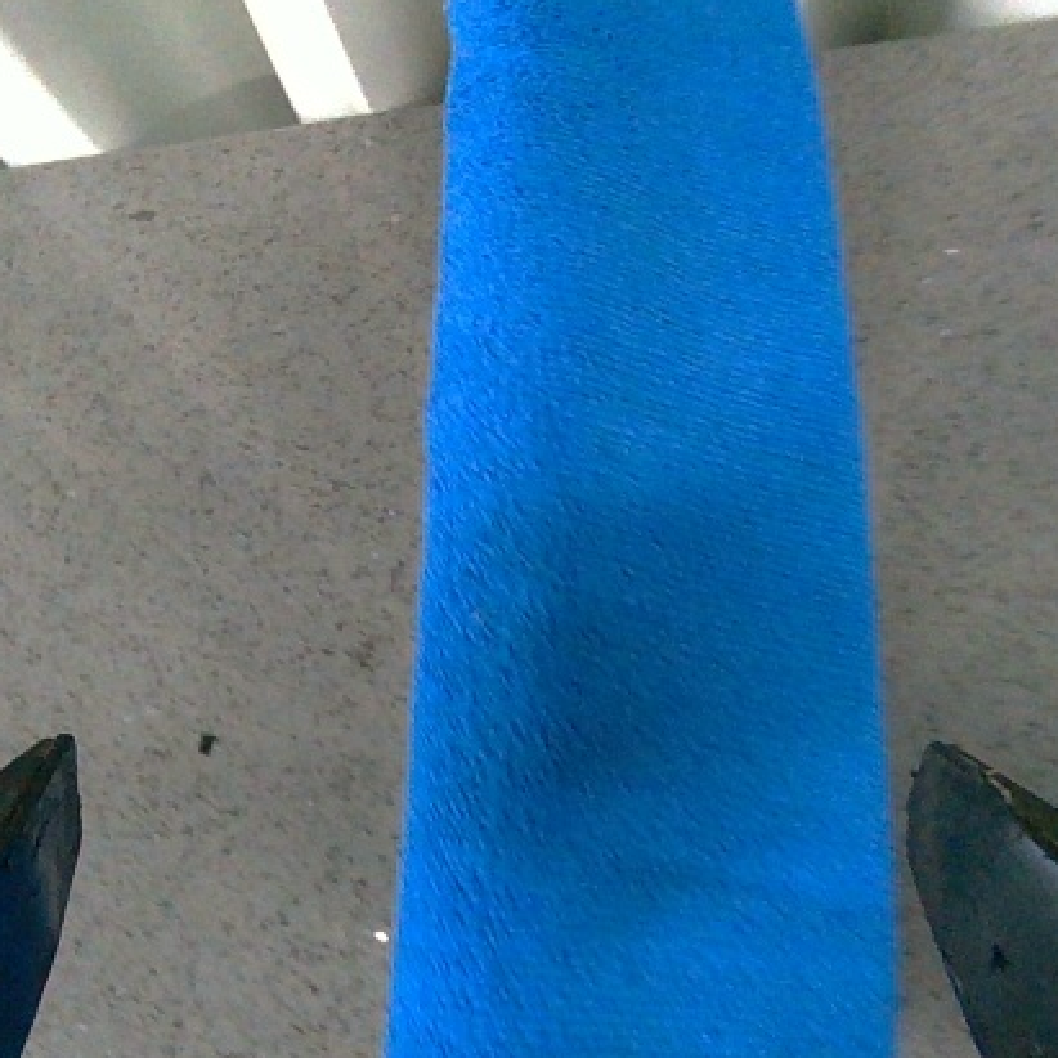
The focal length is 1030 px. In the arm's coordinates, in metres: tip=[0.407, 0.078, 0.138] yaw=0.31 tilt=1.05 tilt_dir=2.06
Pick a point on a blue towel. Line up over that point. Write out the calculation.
Blue towel: pixel (644, 961)
Where the gripper would land: (572, 922)
Offset right in the image ≈ 0.011 m
Offset up in the image ≈ -0.006 m
Image right, in the arm's axes = (cos(yaw), sin(yaw)) = (cos(0.31), sin(0.31)) = (0.952, 0.305)
Image up, in the arm's axes = (-sin(yaw), cos(yaw)) = (-0.305, 0.952)
Move = offset right · image right + offset up · image up = 0.011 · (0.952, 0.305) + (-0.006) · (-0.305, 0.952) = (0.012, -0.002) m
Target = tip + move = (0.407, 0.078) + (0.012, -0.002) = (0.419, 0.076) m
Distance to move = √(0.012² + (-0.002)²) = 0.012 m
Lined up before moving (within 0.02 m)? 0.012 < 0.02, so yes
